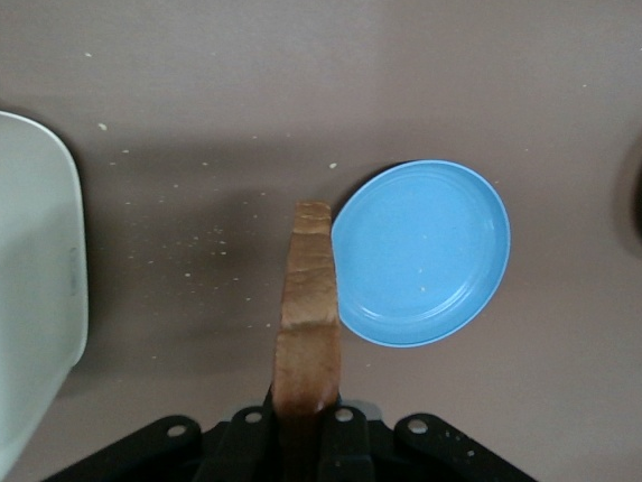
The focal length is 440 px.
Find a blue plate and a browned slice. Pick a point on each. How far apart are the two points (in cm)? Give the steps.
Blue plate: at (421, 238), depth ≈ 44.6 cm
Browned slice: at (306, 363), depth ≈ 11.9 cm
Offset in the image plane ≈ 9.9 cm
Depth offset = 44.6 − 11.9 = 32.7 cm
Straight-line distance = √(offset in the image plane² + depth offset²) = √(9.9² + 32.7²) = 34.2 cm
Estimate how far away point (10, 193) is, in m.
0.248
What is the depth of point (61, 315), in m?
0.316
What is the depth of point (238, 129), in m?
0.378
